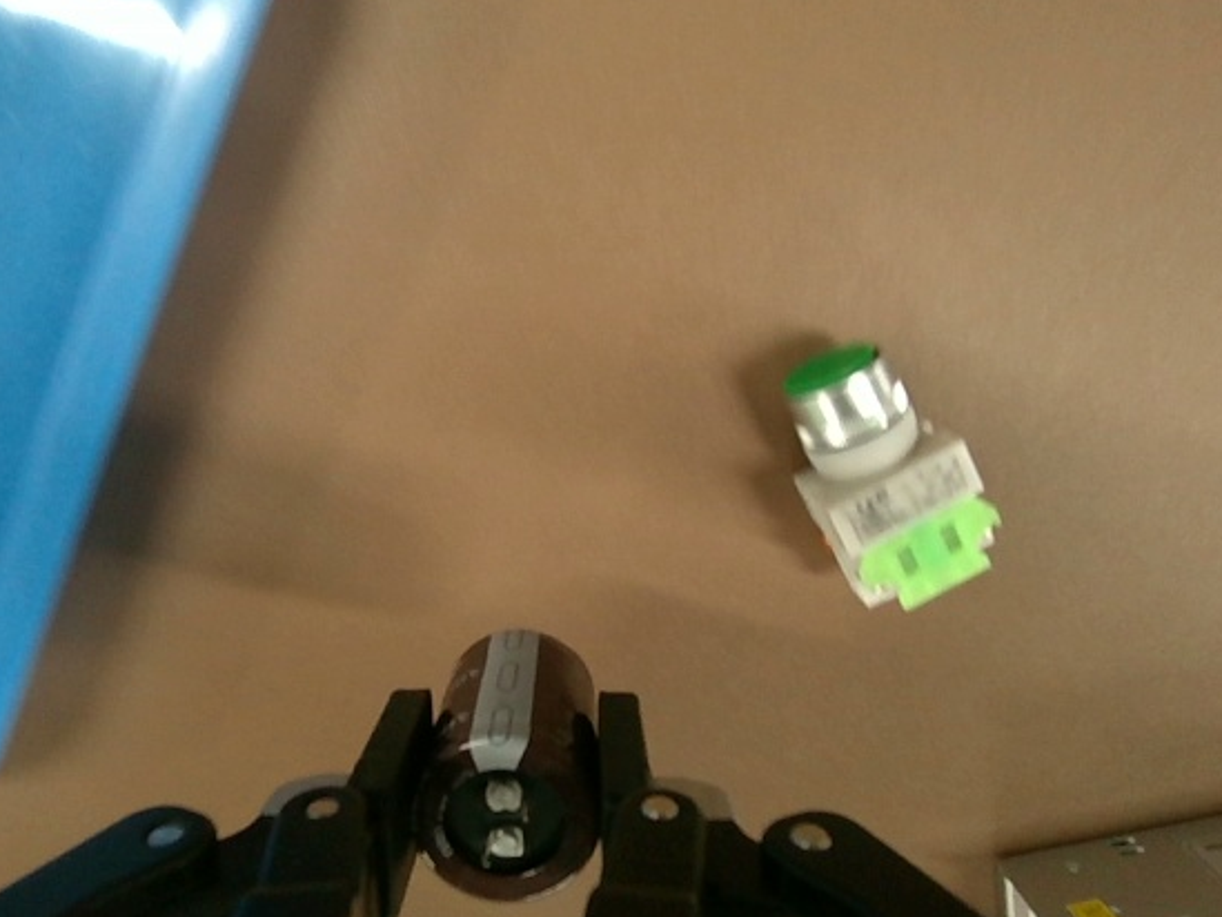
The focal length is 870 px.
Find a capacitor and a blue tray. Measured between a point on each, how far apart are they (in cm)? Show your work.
Capacitor: pixel (506, 826), depth ≈ 13.8 cm
Blue tray: pixel (47, 54), depth ≈ 20.0 cm
Offset in the image plane ≈ 19.0 cm
Depth offset = 20.0 - 13.8 = 6.2 cm
Total distance = √(offset in the image plane² + depth offset²) = √(19.0² + 6.2²) = 20.0 cm
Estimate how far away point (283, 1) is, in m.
0.20
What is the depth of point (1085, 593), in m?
0.25
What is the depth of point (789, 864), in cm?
10.5
